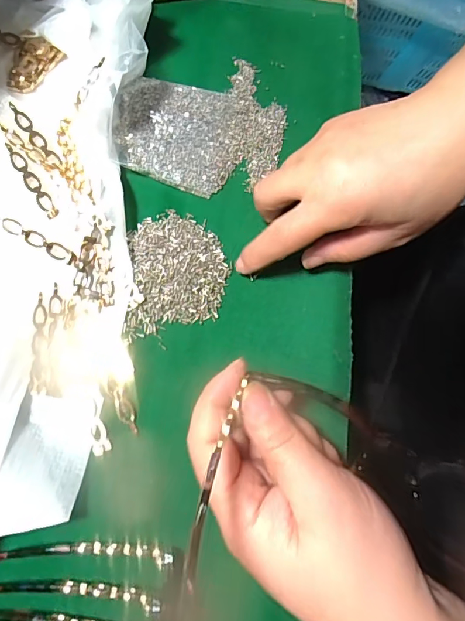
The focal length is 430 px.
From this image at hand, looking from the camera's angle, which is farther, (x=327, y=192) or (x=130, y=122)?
(x=130, y=122)

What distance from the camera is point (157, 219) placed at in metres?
0.279

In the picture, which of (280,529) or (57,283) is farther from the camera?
(57,283)

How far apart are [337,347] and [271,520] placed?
0.112m

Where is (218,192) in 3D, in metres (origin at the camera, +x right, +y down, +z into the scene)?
(-0.010, -0.084, 0.288)

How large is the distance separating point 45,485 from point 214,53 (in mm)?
313

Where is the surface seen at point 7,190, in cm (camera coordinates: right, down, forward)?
(-14.1, -7.5, 24.3)

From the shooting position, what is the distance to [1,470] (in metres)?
0.234

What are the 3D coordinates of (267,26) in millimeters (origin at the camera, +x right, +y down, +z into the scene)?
(31, -237, 317)

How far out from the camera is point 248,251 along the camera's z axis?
0.258 m

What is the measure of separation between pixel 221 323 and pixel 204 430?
0.267ft

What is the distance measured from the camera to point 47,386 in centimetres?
25.2

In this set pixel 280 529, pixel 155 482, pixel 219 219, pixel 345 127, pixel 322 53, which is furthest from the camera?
pixel 322 53

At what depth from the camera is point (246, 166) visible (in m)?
0.293

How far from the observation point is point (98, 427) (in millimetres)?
254

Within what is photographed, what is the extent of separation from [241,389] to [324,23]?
0.305 metres

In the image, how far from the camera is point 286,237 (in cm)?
23.5

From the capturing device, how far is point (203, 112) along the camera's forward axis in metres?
0.285

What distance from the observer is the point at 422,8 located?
2.180ft

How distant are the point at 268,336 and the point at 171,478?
9.5 cm

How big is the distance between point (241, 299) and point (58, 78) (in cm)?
19.8

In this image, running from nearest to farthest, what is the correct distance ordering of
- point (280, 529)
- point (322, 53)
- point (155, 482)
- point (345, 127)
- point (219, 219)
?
point (280, 529) → point (345, 127) → point (155, 482) → point (219, 219) → point (322, 53)
